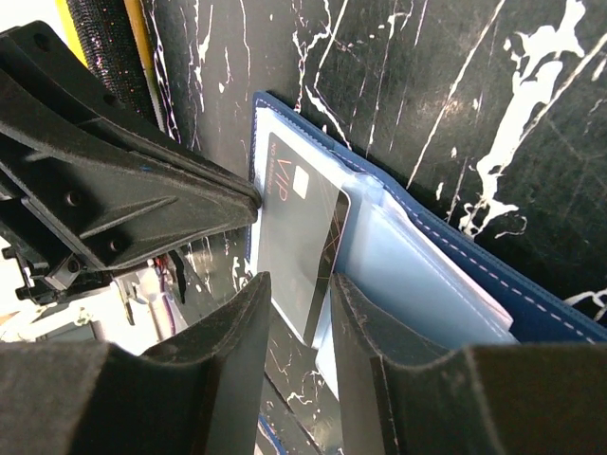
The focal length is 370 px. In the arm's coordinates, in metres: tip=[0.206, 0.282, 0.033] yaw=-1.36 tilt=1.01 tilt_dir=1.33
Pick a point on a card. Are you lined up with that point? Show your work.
Card: pixel (304, 210)
Going straight down, the gripper lands at: (314, 274)
Offset right in the image ≈ -0.009 m
Offset up in the image ≈ 0.025 m
Image right, in the arm's axes = (cos(yaw), sin(yaw)) = (cos(-1.36), sin(-1.36)) = (0.209, -0.978)
Image up, in the arm's axes = (-sin(yaw), cos(yaw)) = (0.978, 0.209)
Move = offset right · image right + offset up · image up = -0.009 · (0.209, -0.978) + 0.025 · (0.978, 0.209) = (0.023, 0.014) m
New position = tip + move = (0.206, 0.282) + (0.023, 0.014) = (0.229, 0.296) m
Length of the move = √(0.023² + 0.014²) = 0.027 m
Lined up (within 0.02 m)? 0.027 ≥ 0.02, so no
